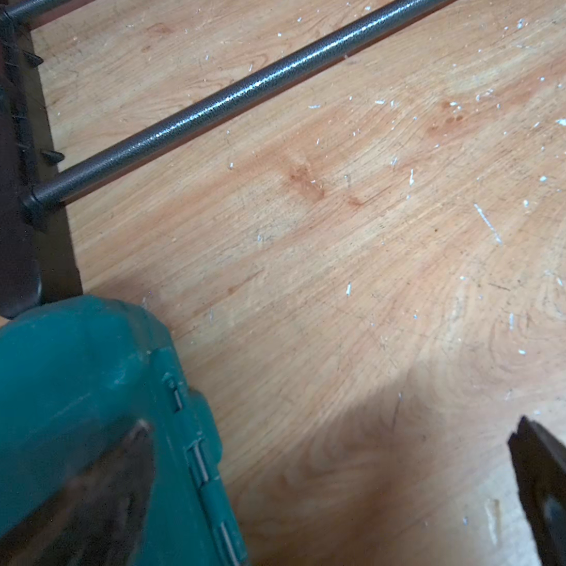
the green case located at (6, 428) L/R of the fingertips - left
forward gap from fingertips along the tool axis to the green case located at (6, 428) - 0.9 centimeters
